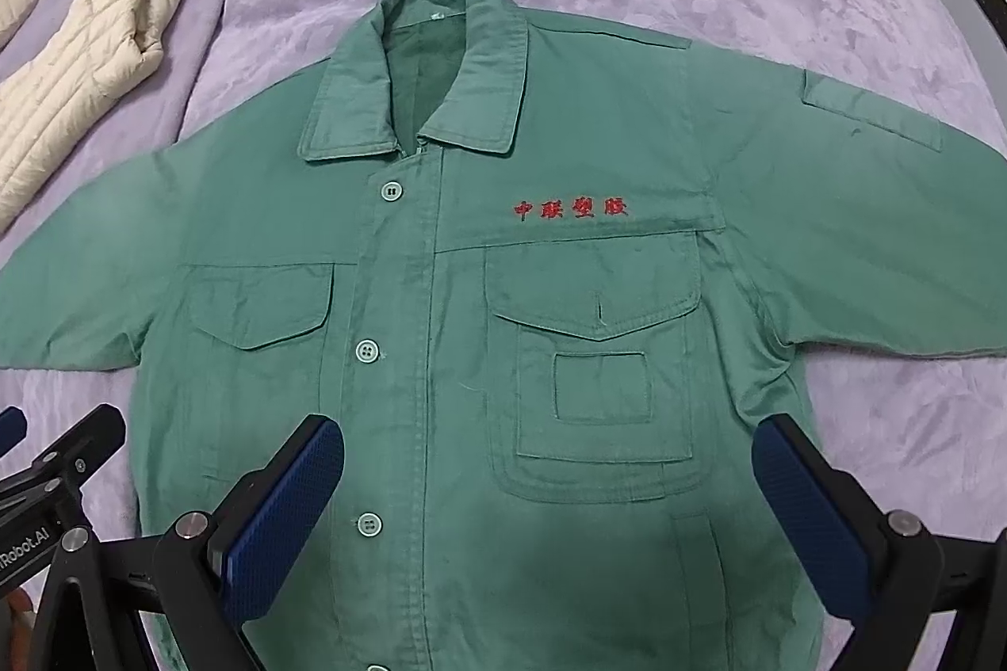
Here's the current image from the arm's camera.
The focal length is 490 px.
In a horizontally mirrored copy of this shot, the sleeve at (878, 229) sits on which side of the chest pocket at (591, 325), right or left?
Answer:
Left
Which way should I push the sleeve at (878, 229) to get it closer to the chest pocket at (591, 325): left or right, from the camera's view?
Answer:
Left
